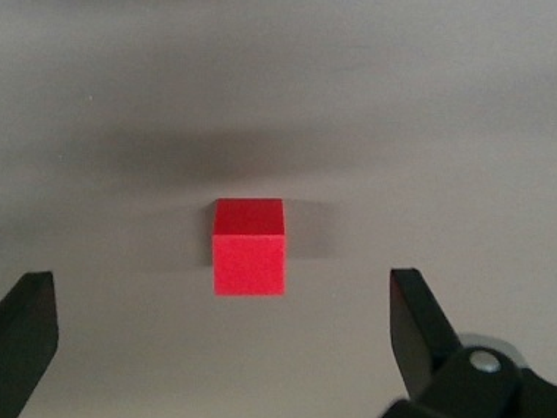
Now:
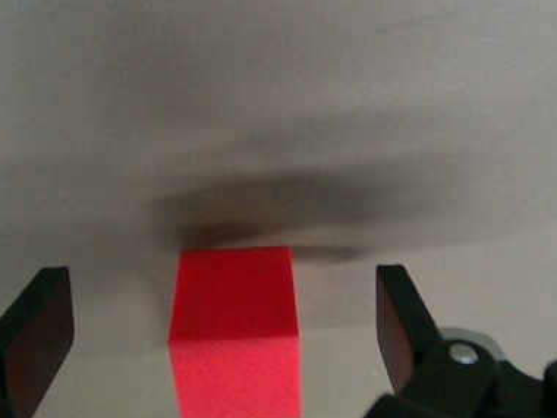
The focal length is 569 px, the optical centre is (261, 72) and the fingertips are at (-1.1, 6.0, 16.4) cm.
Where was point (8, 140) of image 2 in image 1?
[104, 120]
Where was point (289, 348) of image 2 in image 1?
[278, 242]
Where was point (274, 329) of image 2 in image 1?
[270, 232]
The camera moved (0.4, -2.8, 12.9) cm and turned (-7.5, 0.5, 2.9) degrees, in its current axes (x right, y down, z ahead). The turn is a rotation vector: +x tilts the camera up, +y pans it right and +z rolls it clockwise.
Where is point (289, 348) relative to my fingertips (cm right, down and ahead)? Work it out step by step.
Same point in image 1: (278, 242)
Lens distortion: small
Corrected for the turn = (278, 242) rotated by (7.5, -0.5, -2.9) degrees = (279, 163)
Shift in y = 163 - 348 = -185 px
Pixels from centre = 163 - 72 = 91 px
Depth = (focal length × move down - pixels from centre × move ahead) / shift = (569 × (-2.8) - 91 × 12.9) / (-185) = (-1593.2 - 1173.9) / (-185) = -2767.1 / (-185) = 15.0 cm
Right of the camera = (x - centre x) × depth / focal length = (289 - 261) × 15.0 / 569 = 0.7 cm
Down from the camera = (y - centre y) × depth / focal length = (348 - 72) × 15.0 / 569 = 7.3 cm
Offset = (right, down, depth) - fingertips = (0.7, 7.3, 15.0) - (-1.1, 6.0, 16.4) = (1.8, 1.3, -1.4) cm
Between the fingers? maybe
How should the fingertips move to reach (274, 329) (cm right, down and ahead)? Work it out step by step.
Same point in image 1: (270, 232)
Lens distortion: small
Corrected for the turn = (270, 232) rotated by (7.5, -0.5, -2.9) degrees = (271, 154)
Shift in y = 154 - 329 = -175 px
Pixels from centre = 154 - 72 = 82 px
Depth = (focal length × move down - pixels from centre × move ahead) / shift = (569 × (-2.8) - 82 × 12.9) / (-175) = (-1593.2 - 1057.8) / (-175) = -2651 / (-175) = 15.1 cm
Right of the camera = (x - centre x) × depth / focal length = (274 - 261) × 15.1 / 569 = 0.3 cm
Down from the camera = (y - centre y) × depth / focal length = (329 - 72) × 15.1 / 569 = 6.8 cm
Offset = (right, down, depth) - fingertips = (0.3, 6.8, 15.1) - (-1.1, 6.0, 16.4) = (1.4, 0.8, -1.3) cm
Between the fingers? yes
